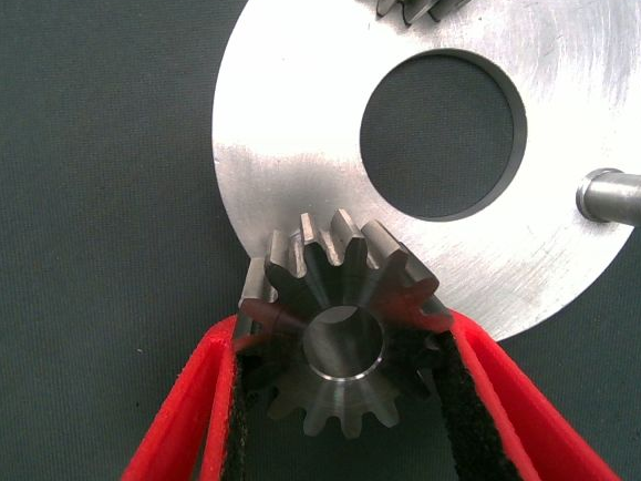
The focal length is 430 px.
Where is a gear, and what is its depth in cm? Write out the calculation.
Pixel: (341, 352)
Opposite edges: (306, 433), (373, 221)
Size in the image = sqrt((373 - 306)^2 + (433 - 221)^2) = 222 px
Actual size: about 4.6 cm
Depth = focal length * actual size / size in the image = 430 * 4.6 / 222 = 8.9 cm
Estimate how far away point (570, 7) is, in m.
0.123
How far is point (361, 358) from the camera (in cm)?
8.4
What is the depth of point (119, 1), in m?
0.122
